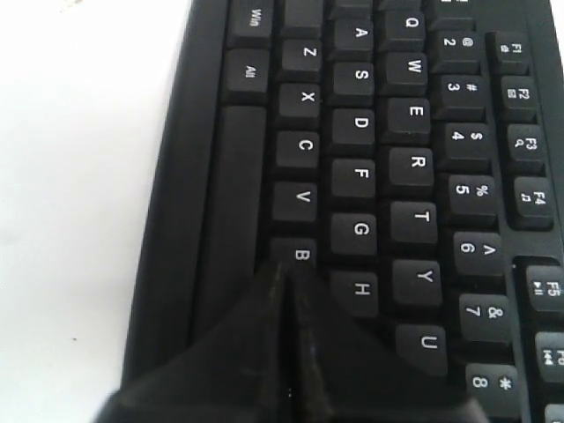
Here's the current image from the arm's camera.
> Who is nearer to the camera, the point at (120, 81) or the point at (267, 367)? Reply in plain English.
Of the two, the point at (120, 81) and the point at (267, 367), the one nearest the camera is the point at (267, 367).
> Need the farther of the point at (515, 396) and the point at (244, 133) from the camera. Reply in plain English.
Of the point at (515, 396) and the point at (244, 133), the one farther from the camera is the point at (244, 133).
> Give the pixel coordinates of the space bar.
(232, 211)
